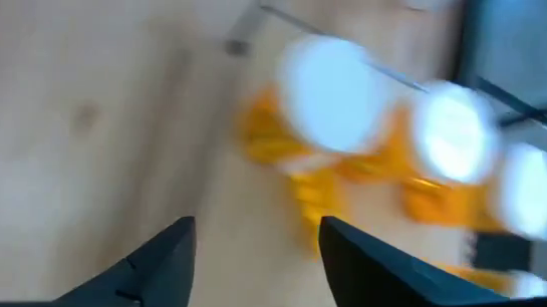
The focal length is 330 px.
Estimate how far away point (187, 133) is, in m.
0.217
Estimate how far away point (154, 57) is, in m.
0.212
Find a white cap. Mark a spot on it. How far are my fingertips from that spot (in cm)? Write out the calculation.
Where the fingertips would meet: at (267, 239), depth: about 10.9 cm
White cap: at (333, 89), depth: about 12.5 cm
Forward = object depth - fingertip depth = 12.5 - 10.9 = 1.6 cm
Right of the fingertips: about 2.7 cm
Down from the fingertips: about -5.4 cm
Straight-line distance = sqrt(forward^2 + right^2 + down^2) = sqrt(1.6^2 + 2.7^2 + (-5.4)^2) = 6.2 cm
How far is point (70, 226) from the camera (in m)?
0.189
